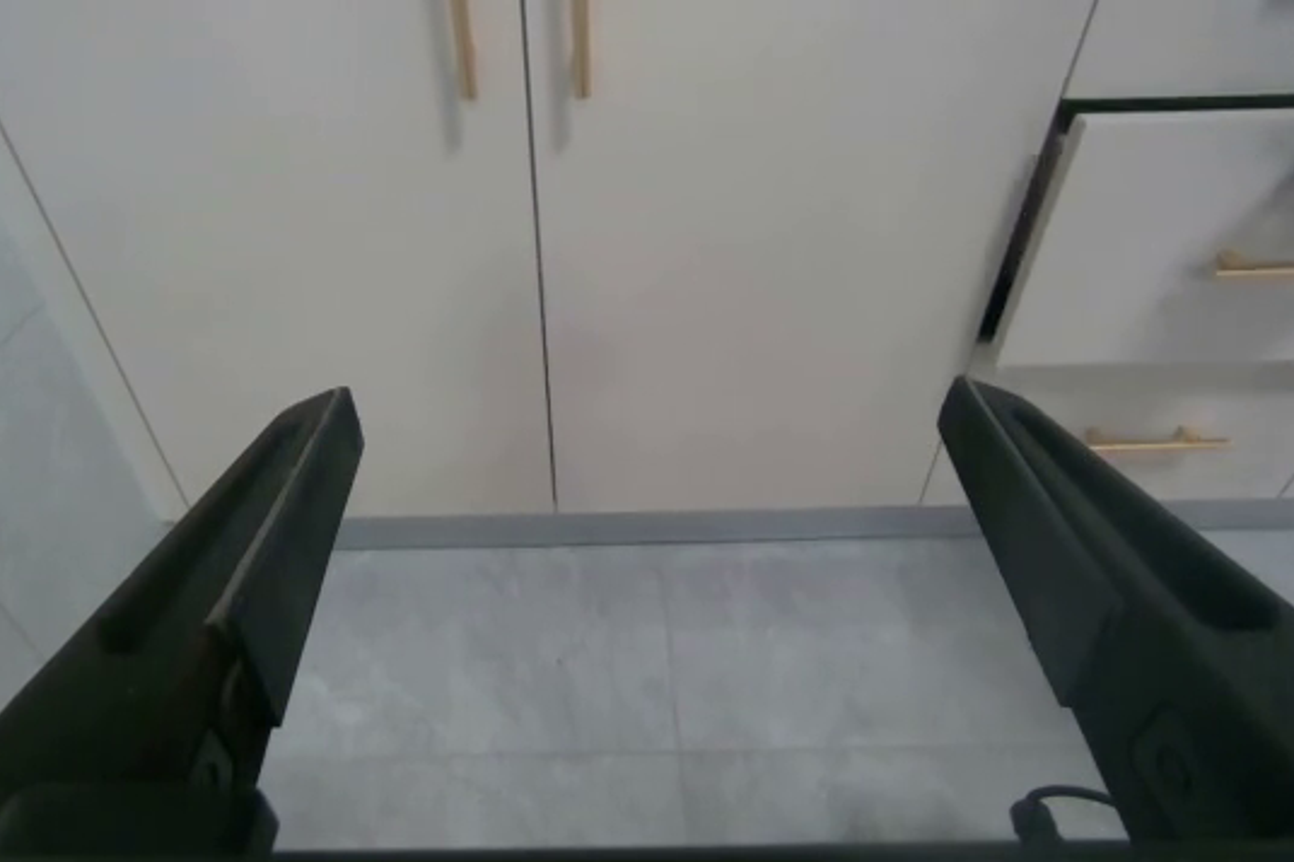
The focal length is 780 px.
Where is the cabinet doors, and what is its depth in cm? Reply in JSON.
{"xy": [549, 242], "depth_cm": 64.6}
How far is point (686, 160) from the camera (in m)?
0.604
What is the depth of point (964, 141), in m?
0.599
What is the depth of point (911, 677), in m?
0.819
